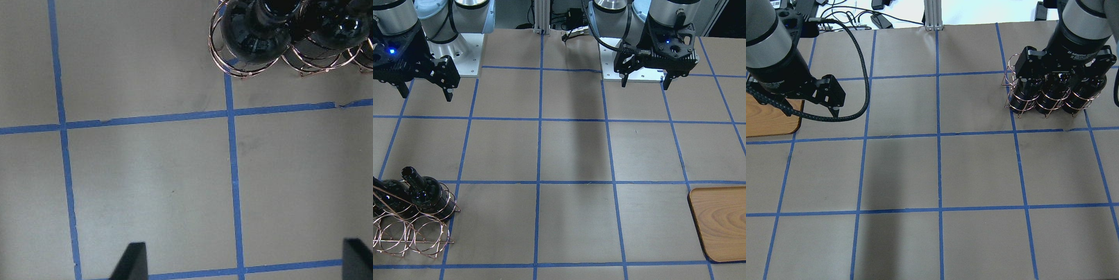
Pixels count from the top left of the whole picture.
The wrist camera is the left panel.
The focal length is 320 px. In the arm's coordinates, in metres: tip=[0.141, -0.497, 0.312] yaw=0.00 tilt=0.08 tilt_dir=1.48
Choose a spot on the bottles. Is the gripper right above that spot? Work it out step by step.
Bottles: at (258, 32)
Going straight down, the gripper lands at: (226, 166)
Offset right in the image ≈ 0.025 m
Offset up in the image ≈ 0.140 m
Image right, in the arm's axes = (cos(yaw), sin(yaw)) = (cos(0.00), sin(0.00)) = (1.000, 0.000)
Image up, in the arm's axes = (-sin(yaw), cos(yaw)) = (0.000, 1.000)
Move = offset right × image right + offset up × image up = 0.025 × (1.000, 0.000) + 0.140 × (0.000, 1.000) = (0.025, 0.140) m
Target = tip + move = (0.141, -0.497) + (0.025, 0.140) = (0.166, -0.357) m
Length of the move = √(0.025² + 0.140²) = 0.142 m
Lined up (within 0.02 m)? 0.142 ≥ 0.02, so no
